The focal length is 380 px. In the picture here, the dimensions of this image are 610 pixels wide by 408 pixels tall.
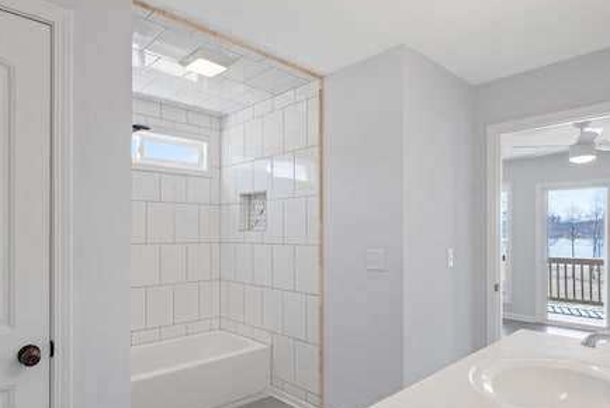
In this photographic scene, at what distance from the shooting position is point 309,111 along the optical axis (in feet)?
9.61

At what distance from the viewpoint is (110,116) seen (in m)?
1.42

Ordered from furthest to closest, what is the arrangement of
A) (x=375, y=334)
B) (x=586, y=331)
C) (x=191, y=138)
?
(x=586, y=331) → (x=191, y=138) → (x=375, y=334)

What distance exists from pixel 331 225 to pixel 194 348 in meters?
1.72

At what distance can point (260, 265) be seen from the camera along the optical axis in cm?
319

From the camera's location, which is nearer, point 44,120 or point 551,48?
point 44,120

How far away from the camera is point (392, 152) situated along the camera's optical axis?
240 centimetres

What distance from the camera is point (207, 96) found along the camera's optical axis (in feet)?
10.3

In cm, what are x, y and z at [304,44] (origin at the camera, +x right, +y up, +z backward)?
(-2, 94, -239)

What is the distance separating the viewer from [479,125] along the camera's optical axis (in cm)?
307

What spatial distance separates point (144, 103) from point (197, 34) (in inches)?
49.1

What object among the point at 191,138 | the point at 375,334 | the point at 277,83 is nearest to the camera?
the point at 375,334

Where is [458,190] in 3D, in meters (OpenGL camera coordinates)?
(1.08, 0.08, -2.88)

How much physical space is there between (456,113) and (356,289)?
145 cm

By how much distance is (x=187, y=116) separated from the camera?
11.4 feet

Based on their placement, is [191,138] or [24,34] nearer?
[24,34]

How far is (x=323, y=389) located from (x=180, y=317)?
4.70 ft

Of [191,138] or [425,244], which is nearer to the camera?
[425,244]

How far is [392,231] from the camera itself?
2.35 m

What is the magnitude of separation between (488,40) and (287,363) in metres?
2.52

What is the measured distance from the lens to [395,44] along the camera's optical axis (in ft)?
8.00

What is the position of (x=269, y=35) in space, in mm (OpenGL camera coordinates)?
(-219, 949, -2278)

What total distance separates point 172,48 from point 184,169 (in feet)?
4.13
